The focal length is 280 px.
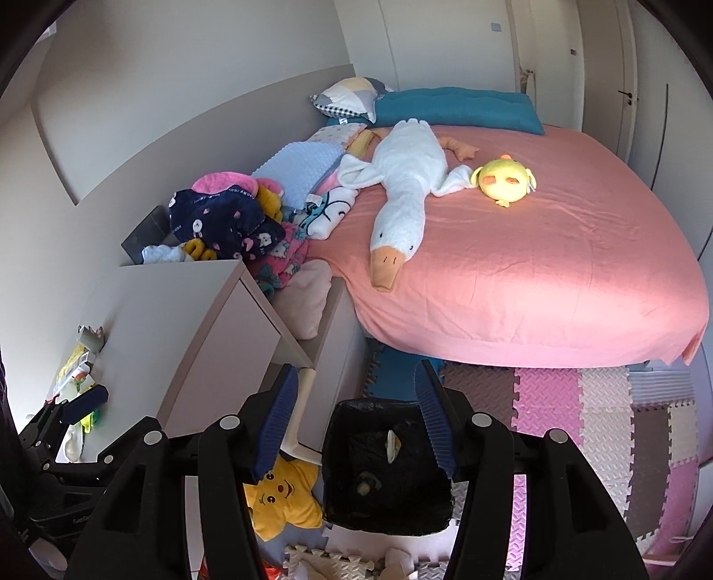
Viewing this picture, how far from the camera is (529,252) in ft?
2.055

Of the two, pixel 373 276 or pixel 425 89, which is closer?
pixel 373 276

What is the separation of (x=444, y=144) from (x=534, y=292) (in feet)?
2.734

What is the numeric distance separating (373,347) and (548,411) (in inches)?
28.61

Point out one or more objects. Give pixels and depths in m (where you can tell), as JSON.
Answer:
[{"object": "yellow star cushion", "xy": [281, 500], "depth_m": 0.670}, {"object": "foam mats", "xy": [602, 415]}]

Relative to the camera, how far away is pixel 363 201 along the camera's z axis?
89.0cm

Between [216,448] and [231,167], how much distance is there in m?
1.076

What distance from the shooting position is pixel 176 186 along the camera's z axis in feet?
2.177

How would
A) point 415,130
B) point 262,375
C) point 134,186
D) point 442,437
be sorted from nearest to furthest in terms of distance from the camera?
point 442,437
point 262,375
point 134,186
point 415,130

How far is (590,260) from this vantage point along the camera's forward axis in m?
0.560

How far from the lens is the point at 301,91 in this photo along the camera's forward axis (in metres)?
1.225

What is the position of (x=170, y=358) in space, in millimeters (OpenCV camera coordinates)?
(-229, 72, 275)

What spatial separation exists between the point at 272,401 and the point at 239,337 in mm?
316

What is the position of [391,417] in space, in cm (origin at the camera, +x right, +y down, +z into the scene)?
(10.8, 35.3, 76.8)

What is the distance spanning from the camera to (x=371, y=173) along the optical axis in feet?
2.846

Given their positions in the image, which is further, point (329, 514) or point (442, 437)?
point (329, 514)

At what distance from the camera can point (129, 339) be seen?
1.042 feet

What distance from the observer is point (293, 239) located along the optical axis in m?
0.710
